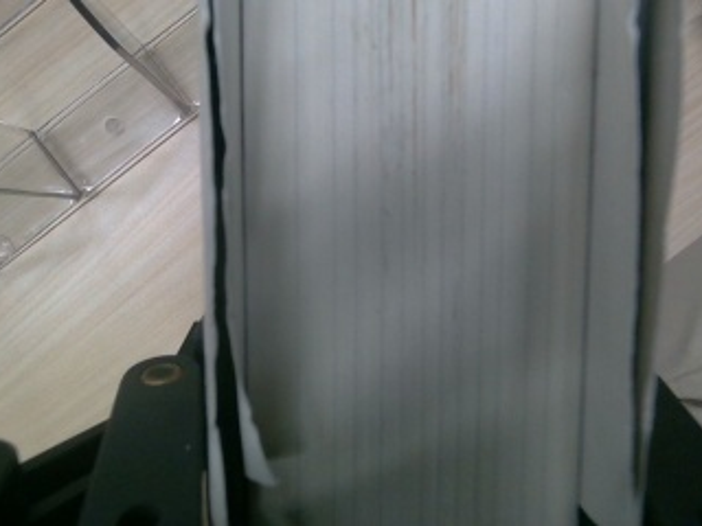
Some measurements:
> Please tell me the depth of pixel (44, 191) as seen from the camera. Report lengths in cm.
26.2cm
> Tell me the distance from the camera to pixel (310, 165). Report lengths in cm.
6.4cm
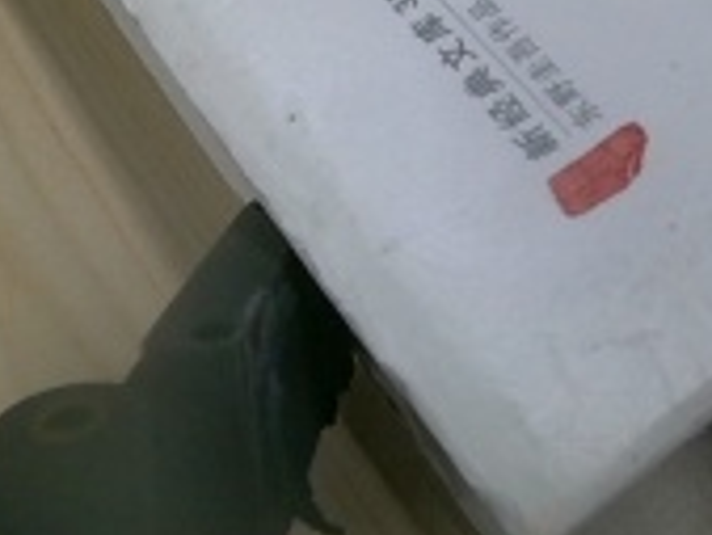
> Please tell me the depth of pixel (149, 305) as seen from the camera. Report lengths in cm.
12.3cm
> Tell me the distance from the camera to pixel (705, 145). Report lengths in cm.
7.4cm
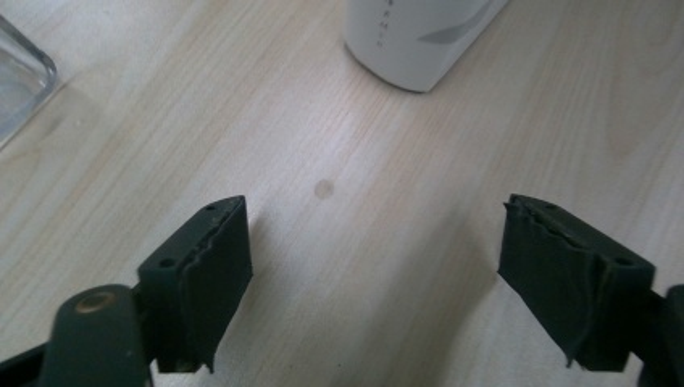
> Please tell me the depth of pixel (312, 357) as seen from the camera. Report lengths in cm.
9.7cm
> Tell me the distance from the camera to pixel (5, 241). Report lengths in cm.
10.3cm
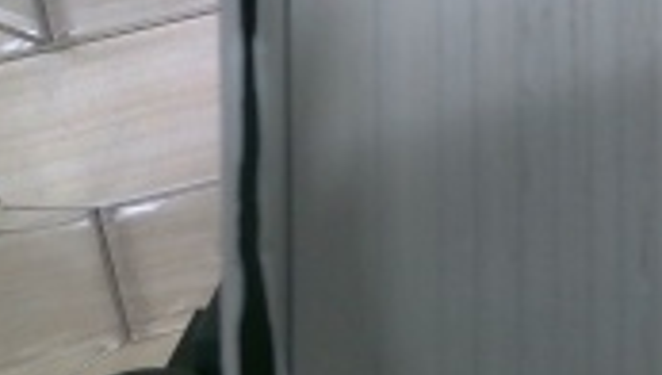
> Please tell me the depth of pixel (491, 97) as seen from the camera. Report lengths in cm.
6.3cm
> Tell me the distance from the camera to pixel (139, 143). Report lengths in cm.
28.0cm
